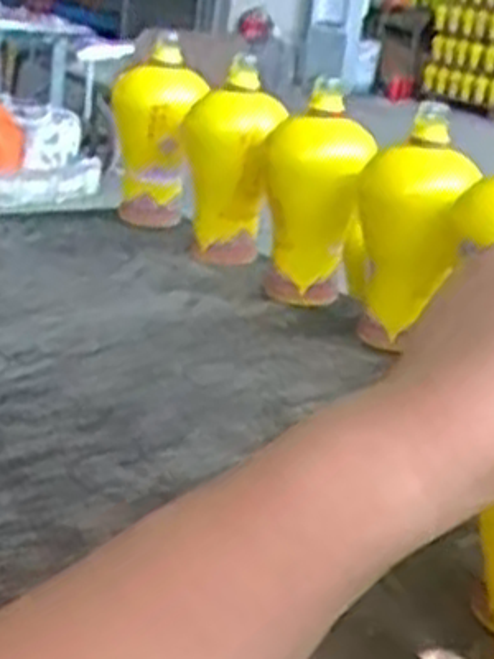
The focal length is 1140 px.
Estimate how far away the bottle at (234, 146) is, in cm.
111.2
